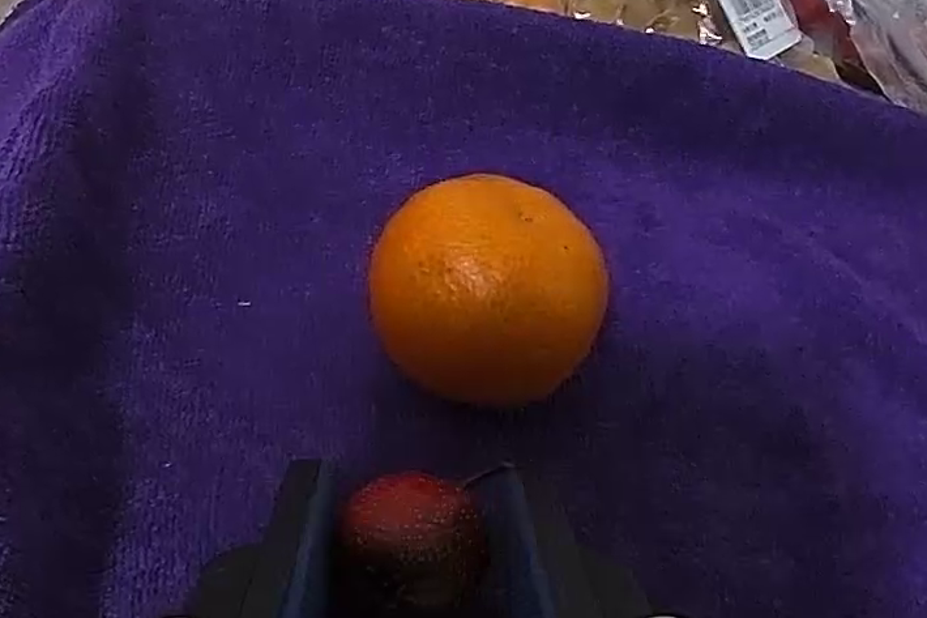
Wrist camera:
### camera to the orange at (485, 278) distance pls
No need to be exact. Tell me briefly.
I'd estimate 13 cm.

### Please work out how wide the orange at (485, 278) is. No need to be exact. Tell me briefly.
Just about 4 cm.

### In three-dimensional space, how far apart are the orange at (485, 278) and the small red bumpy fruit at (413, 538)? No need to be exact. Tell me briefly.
Straight line: 4 cm.

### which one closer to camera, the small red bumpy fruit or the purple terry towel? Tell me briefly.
The small red bumpy fruit, I think.

